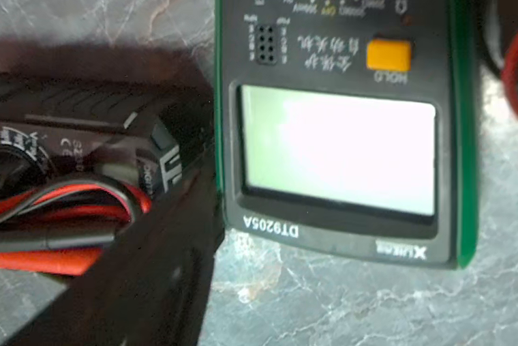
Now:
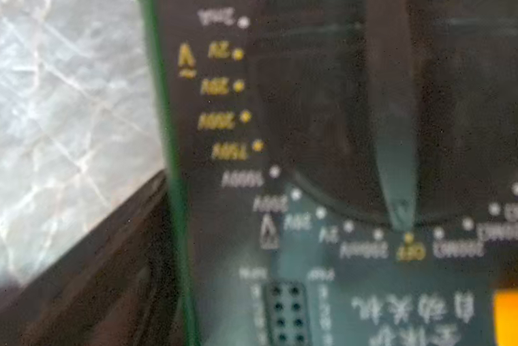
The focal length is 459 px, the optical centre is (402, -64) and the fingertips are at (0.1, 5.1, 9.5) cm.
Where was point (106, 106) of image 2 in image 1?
out of view
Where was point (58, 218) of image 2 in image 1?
[134, 3]
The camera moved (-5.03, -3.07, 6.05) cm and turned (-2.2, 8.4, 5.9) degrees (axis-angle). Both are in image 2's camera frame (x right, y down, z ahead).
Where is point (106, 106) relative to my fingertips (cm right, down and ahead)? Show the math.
Match in image 1: out of view, so can't triangulate
Depth by eye ≈ 10.1 cm
Right of the camera ≈ -6.5 cm
Down from the camera ≈ 3.5 cm
From the fingertips = (right, down, depth) - fingertips = (-6.5, 3.5, 10.1) - (0.1, 5.1, 9.5) = (-6.6, -1.6, 0.6) cm
Would closing now pinch that exact spot? no
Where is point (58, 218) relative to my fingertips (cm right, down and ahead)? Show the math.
Match in image 1: (134, 3)
Lens distortion: small
With the camera's turn undone = (134, 3) rotated by (2.2, -8.4, -5.9) degrees = (45, 25)
Shift in y = 25 - 218 = -193 px
Pixels from centre = 25 - (-64) = 89 px
Depth = (focal length × move down - pixels from centre × move ahead) / shift = (459 × (-3.07) - 89 × 6.05) / (-193) = (-1409.13 - 538.45) / (-193) = -1947.58 / (-193) = 10.1 cm
Right of the camera ≈ -7.6 cm
Down from the camera ≈ 5.8 cm
From the fingertips = (right, down, depth) - fingertips = (-7.6, 5.8, 10.1) - (0.1, 5.1, 9.5) = (-7.7, 0.7, 0.6) cm
Would closing now pinch that exact spot? no
